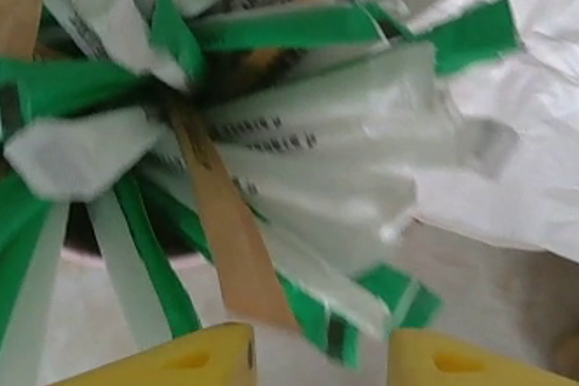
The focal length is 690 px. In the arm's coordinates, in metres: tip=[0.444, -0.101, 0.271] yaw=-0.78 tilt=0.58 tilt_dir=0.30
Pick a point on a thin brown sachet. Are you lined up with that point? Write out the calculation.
Thin brown sachet: at (253, 296)
Spot straight below the gripper: (262, 297)
Gap right in the picture ≈ -0.001 m
Gap up in the picture ≈ 0.000 m
Picture right, in the arm's axes = (cos(yaw), sin(yaw)) = (cos(-0.78), sin(-0.78)) = (0.711, -0.703)
Picture up, in the arm's axes = (-sin(yaw), cos(yaw)) = (0.703, 0.711)
Move = gap right × picture right + gap up × picture up = -0.001 × (0.711, -0.703) + 0.000 × (0.703, 0.711) = (-0.001, 0.001) m
Target = tip + move = (0.444, -0.101) + (-0.001, 0.001) = (0.443, -0.100) m
Distance to move = √((-0.001)² + 0.001²) = 0.001 m
Lined up (within 0.02 m)? 0.001 < 0.02, so yes
